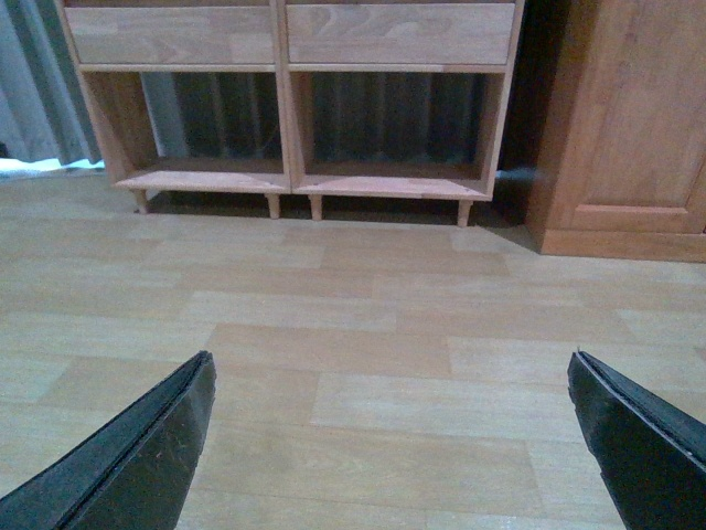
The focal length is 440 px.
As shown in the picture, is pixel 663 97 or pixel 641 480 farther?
pixel 663 97

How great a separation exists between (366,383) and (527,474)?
0.30 metres

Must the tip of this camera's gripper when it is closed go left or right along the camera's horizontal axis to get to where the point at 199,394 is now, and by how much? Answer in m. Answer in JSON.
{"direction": "left", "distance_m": 0.040}

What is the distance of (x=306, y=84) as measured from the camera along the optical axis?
1342 millimetres

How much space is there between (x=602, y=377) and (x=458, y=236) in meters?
1.19

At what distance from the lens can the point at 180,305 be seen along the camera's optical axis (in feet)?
3.24

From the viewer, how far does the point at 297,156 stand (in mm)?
1318

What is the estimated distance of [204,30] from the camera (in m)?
1.12

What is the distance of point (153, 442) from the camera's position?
7.5cm

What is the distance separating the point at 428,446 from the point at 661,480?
0.66 m

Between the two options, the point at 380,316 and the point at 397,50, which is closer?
the point at 380,316

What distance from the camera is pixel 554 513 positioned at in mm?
592

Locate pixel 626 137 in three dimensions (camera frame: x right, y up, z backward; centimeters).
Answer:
(65.4, 31.7, -104.1)

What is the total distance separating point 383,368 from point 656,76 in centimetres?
88.1

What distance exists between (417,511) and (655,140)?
1.00 meters

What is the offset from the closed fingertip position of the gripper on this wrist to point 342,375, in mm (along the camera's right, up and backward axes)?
(-27, -174, -714)

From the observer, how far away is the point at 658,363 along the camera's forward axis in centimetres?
83.6

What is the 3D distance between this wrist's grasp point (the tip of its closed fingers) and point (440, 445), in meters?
0.65

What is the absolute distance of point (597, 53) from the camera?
952 mm

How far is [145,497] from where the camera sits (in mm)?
74

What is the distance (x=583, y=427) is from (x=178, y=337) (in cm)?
90.7

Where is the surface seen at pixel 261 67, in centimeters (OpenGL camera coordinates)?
(-24.1, 53.3, -115.5)

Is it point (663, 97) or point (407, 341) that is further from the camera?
point (663, 97)

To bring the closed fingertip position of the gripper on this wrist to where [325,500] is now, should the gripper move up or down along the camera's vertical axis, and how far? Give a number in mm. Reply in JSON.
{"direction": "down", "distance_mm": 301}

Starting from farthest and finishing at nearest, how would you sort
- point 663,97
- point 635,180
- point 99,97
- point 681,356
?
point 99,97, point 635,180, point 663,97, point 681,356

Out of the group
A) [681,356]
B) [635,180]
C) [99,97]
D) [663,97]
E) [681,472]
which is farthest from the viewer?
[99,97]

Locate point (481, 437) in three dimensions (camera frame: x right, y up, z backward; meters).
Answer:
(0.205, -0.268, -0.697)
